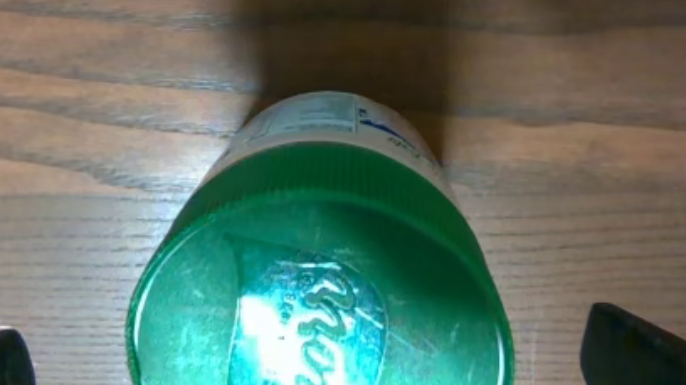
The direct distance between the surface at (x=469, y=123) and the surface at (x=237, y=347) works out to 102mm.
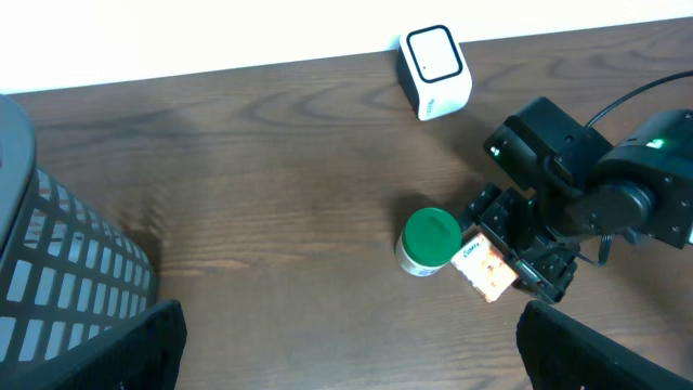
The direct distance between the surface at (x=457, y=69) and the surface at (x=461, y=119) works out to 82mm.
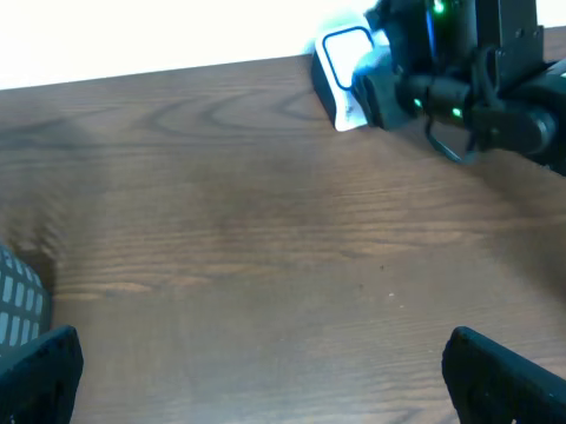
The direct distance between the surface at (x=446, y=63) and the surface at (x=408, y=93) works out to 69mm.
